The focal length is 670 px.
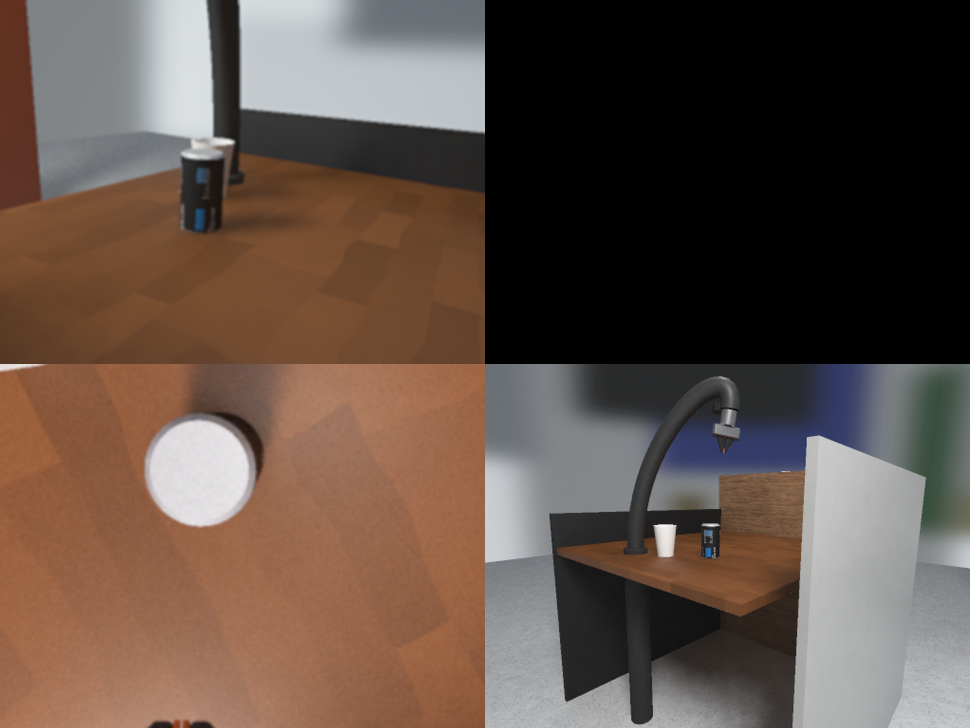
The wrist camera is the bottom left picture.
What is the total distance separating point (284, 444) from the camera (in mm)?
502

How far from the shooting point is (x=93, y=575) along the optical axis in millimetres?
534

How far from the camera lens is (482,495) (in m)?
0.50

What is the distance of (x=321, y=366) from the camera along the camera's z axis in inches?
19.22

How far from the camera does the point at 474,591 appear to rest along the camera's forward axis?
1.686 feet

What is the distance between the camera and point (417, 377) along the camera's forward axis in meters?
0.48
